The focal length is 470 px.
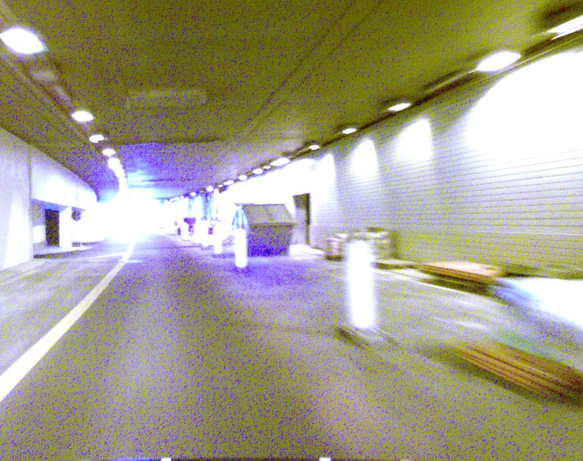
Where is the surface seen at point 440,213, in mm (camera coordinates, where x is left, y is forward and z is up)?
(-3443, 13049, 429)

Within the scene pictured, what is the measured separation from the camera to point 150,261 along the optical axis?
17.4 m

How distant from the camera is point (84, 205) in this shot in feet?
97.7

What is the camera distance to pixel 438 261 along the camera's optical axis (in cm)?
1298

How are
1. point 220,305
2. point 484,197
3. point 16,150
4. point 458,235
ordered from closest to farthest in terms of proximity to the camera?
point 220,305, point 484,197, point 458,235, point 16,150

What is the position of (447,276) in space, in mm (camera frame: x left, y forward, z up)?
(-2866, 10456, -898)

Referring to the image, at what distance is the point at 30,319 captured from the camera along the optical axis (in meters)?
7.29

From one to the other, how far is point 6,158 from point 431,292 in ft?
39.6

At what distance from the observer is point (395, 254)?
14772 millimetres

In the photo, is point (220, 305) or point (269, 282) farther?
point (269, 282)

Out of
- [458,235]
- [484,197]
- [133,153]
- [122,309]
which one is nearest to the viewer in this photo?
[122,309]

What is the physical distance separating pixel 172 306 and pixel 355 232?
10039mm

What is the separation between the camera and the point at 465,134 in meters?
12.0

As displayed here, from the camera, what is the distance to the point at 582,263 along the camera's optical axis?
29.9ft

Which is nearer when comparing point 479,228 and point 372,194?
point 479,228

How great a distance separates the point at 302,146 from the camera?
794 inches

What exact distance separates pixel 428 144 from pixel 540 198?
3896mm

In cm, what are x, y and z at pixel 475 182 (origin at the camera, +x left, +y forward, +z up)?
(-376, 1171, 107)

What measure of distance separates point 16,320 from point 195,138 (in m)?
10.2

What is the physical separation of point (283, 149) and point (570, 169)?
12550mm

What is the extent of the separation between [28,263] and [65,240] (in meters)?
9.82

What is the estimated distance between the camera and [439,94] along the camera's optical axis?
12.6 metres

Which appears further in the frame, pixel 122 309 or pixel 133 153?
pixel 133 153
